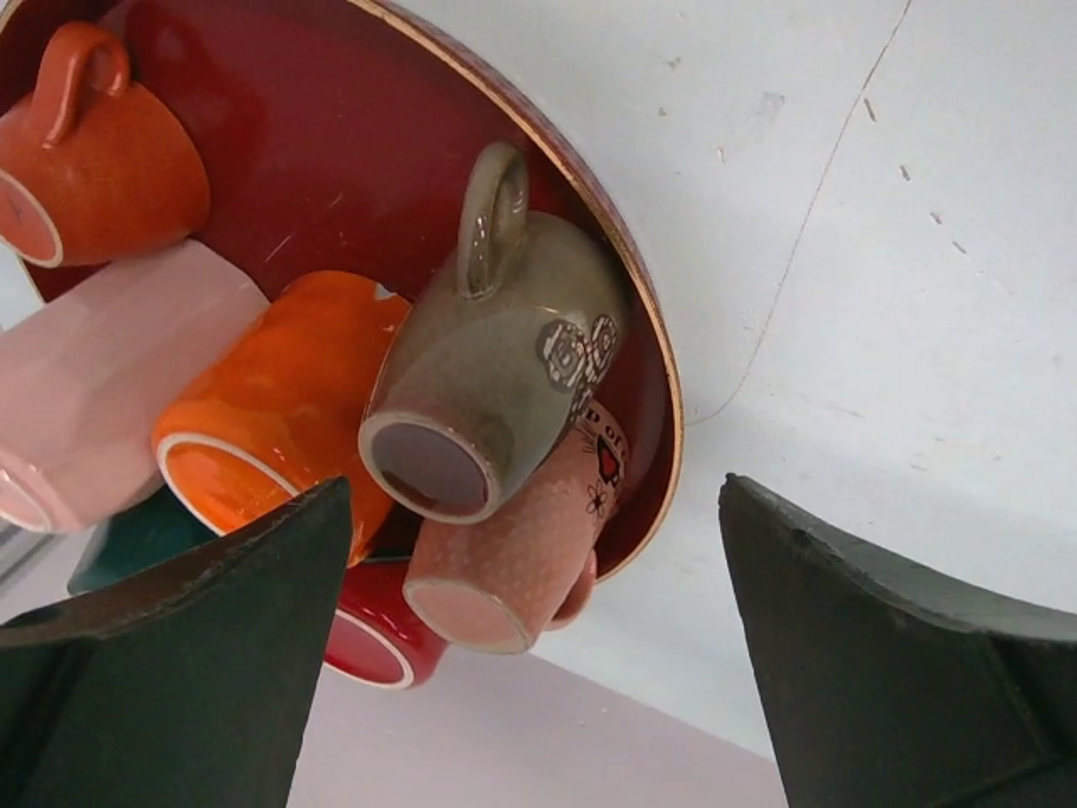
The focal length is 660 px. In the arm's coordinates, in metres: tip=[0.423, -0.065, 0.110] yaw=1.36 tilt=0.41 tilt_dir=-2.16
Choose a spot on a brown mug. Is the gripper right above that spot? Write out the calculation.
Brown mug: pixel (502, 352)
Spot straight below the gripper: (641, 280)
Error right in the picture ≈ -0.022 m
Error up in the picture ≈ 0.007 m, after correcting for the viewing angle (in raw pixels, the point is below the landing spot)
Picture right, in the arm's axes = (cos(yaw), sin(yaw)) = (cos(1.36), sin(1.36)) = (0.209, 0.978)
Picture up, in the arm's axes = (-sin(yaw), cos(yaw)) = (-0.978, 0.209)
Move = error right · picture right + error up · picture up = -0.022 · (0.209, 0.978) + 0.007 · (-0.978, 0.209) = (-0.011, -0.020) m
New position = tip + move = (0.423, -0.065) + (-0.011, -0.020) = (0.412, -0.085) m
Length of the move = √((-0.011)² + (-0.020)²) = 0.023 m
Lined up (within 0.02 m)? 0.023 ≥ 0.02, so no
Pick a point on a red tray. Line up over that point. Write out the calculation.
Red tray: pixel (339, 118)
Spot straight below the gripper: (641, 280)
Error right in the picture ≈ -0.103 m
Error up in the picture ≈ 0.039 m
Picture right, in the arm's axes = (cos(yaw), sin(yaw)) = (cos(1.36), sin(1.36)) = (0.209, 0.978)
Picture up, in the arm's axes = (-sin(yaw), cos(yaw)) = (-0.978, 0.209)
Move = error right · picture right + error up · picture up = -0.103 · (0.209, 0.978) + 0.039 · (-0.978, 0.209) = (-0.060, -0.093) m
New position = tip + move = (0.423, -0.065) + (-0.060, -0.093) = (0.363, -0.158) m
Length of the move = √((-0.060)² + (-0.093)²) = 0.111 m
Lined up to begin with (within 0.02 m)? 0.111 ≥ 0.02, so no
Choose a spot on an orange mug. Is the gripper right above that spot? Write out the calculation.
Orange mug: pixel (103, 172)
Spot straight below the gripper: (641, 280)
Error right in the picture ≈ -0.177 m
Error up in the picture ≈ 0.024 m
Picture right, in the arm's axes = (cos(yaw), sin(yaw)) = (cos(1.36), sin(1.36)) = (0.209, 0.978)
Picture up, in the arm's axes = (-sin(yaw), cos(yaw)) = (-0.978, 0.209)
Move = error right · picture right + error up · picture up = -0.177 · (0.209, 0.978) + 0.024 · (-0.978, 0.209) = (-0.060, -0.168) m
New position = tip + move = (0.423, -0.065) + (-0.060, -0.168) = (0.363, -0.233) m
Length of the move = √((-0.060)² + (-0.168)²) = 0.178 m
Lined up (within 0.02 m)? 0.178 ≥ 0.02, so no
